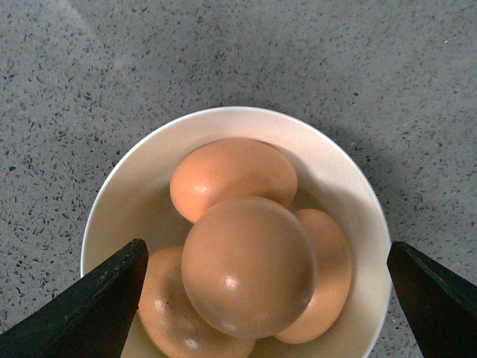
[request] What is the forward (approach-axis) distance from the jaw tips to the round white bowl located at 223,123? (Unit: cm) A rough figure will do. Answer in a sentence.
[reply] Moving straight along its axis, the tool tip reaches the level of the round white bowl located at 223,123 after 5 cm.
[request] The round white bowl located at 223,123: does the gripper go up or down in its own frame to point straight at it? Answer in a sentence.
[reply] In the end effector's frame, the vertical direction toward the round white bowl located at 223,123 is up.
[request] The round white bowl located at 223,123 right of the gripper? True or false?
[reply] false
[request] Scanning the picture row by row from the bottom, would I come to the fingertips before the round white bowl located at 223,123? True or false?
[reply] True.
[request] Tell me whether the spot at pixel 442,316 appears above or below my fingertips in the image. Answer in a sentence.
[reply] The spot at pixel 442,316 appears below the fingertips in the image.
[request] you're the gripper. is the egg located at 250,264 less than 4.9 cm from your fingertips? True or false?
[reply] true
